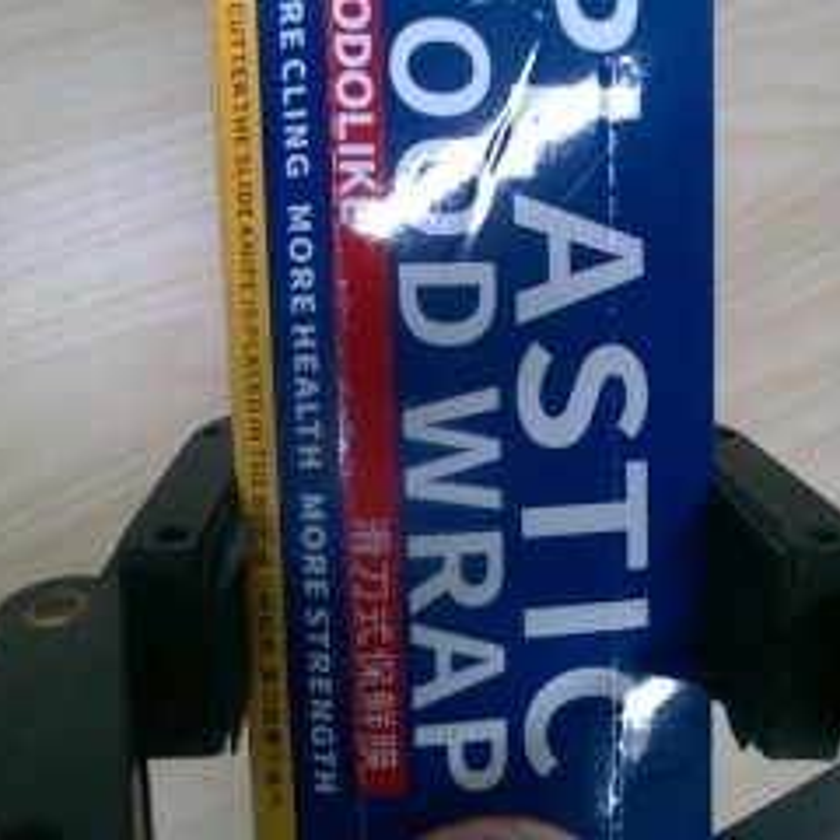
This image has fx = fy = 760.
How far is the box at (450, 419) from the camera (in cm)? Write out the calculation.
Physical size: about 5.2 cm
Endpoints: (236, 419), (712, 419)
Size in the image = 712 - 236 = 476 px
Distance from the camera = focal length * physical size / size in the image = 760 * 5.2 / 476 = 8.3 cm
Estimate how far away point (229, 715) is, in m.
0.078
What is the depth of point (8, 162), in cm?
21.4
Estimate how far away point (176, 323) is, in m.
0.231
